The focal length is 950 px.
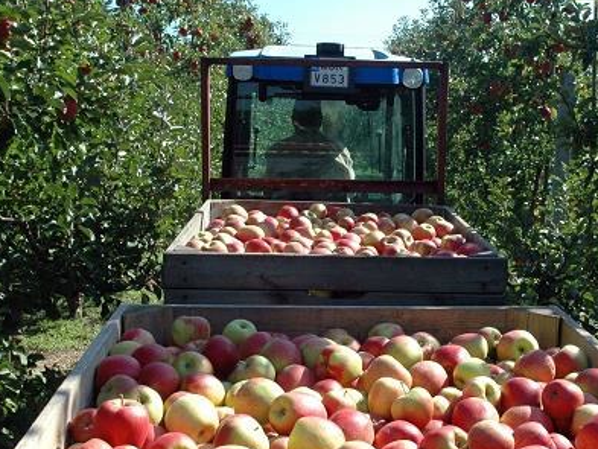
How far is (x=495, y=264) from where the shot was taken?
3627 mm

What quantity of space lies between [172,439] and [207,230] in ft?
8.53

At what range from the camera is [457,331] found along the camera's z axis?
3133 mm

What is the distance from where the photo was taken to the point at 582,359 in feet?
8.90

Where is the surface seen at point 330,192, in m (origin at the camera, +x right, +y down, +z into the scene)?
(0.19, -0.19, 5.64)

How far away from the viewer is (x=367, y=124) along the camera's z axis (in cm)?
591

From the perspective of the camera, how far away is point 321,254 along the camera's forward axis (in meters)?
3.67

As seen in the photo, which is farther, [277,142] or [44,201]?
[277,142]

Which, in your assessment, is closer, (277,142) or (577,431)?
(577,431)

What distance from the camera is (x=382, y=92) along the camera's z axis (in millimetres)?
5831

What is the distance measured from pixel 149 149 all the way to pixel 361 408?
4938mm

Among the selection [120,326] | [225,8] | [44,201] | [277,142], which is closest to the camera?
[120,326]

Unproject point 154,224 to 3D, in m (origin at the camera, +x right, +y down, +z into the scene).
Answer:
(-0.86, 0.00, 5.74)

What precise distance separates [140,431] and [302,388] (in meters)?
0.47

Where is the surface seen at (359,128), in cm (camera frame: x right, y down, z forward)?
(38, -60, 593)

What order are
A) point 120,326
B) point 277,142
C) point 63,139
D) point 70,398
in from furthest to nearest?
point 277,142 → point 63,139 → point 120,326 → point 70,398

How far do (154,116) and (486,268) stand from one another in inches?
167

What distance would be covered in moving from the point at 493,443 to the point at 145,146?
5.55m

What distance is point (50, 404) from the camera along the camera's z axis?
2.16 metres

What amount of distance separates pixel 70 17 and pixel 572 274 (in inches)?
108

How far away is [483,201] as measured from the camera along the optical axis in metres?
9.50

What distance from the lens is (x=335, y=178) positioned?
5.80 meters

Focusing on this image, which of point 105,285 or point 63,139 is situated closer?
point 63,139
